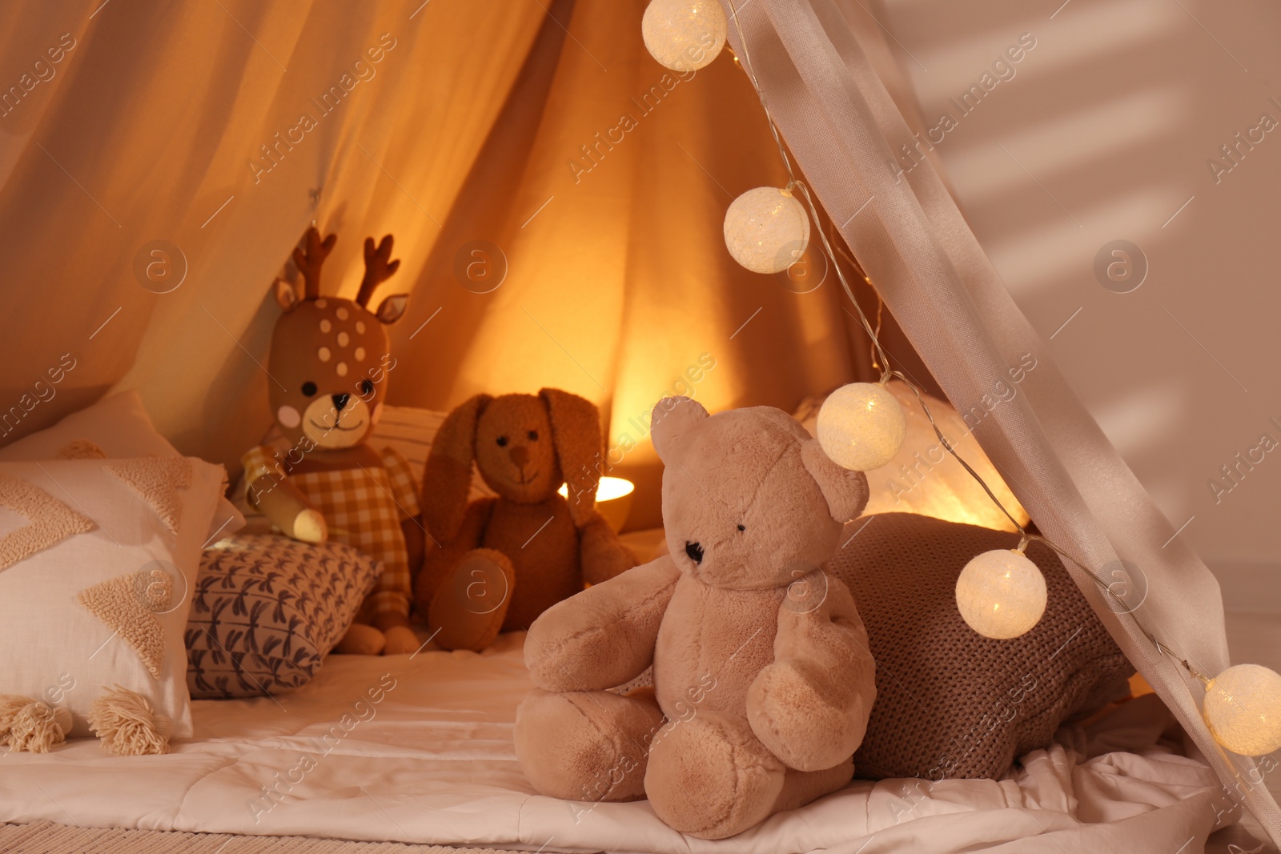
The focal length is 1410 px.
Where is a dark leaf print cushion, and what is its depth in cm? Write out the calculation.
Pixel: (271, 614)
Endpoints: (189, 672), (360, 552)
Apparent size = sqrt((360 - 189)**2 + (672 - 552)**2) = 209 px
Actual size ~ 19.9 cm
Depth = focal length * actual size / apparent size = 1410 * 19.9 / 209 = 134.3 cm
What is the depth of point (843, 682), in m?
1.019
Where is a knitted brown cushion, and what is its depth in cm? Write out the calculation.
Pixel: (958, 665)
Endpoints: (843, 550), (1054, 731)
Apparent size = sqrt((1054 - 843)**2 + (731 - 550)**2) = 278 px
Actual size ~ 23.2 cm
Depth = focal length * actual size / apparent size = 1410 * 23.2 / 278 = 117.7 cm
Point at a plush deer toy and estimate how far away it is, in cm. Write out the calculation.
Pixel: (336, 435)
Endpoints: (313, 228), (371, 651)
Apparent size = sqrt((371 - 313)**2 + (651 - 228)**2) = 427 px
Actual size ~ 49.9 cm
Depth = focal length * actual size / apparent size = 1410 * 49.9 / 427 = 164.8 cm
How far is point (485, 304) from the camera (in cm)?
201.4
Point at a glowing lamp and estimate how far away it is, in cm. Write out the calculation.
Pixel: (861, 427)
Endpoints: (838, 463), (884, 386)
Apparent size = sqrt((884 - 838)**2 + (463 - 386)**2) = 90 px
Actual size ~ 6.0 cm
Depth = focal length * actual size / apparent size = 1410 * 6.0 / 90 = 94.0 cm
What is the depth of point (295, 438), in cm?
166.6
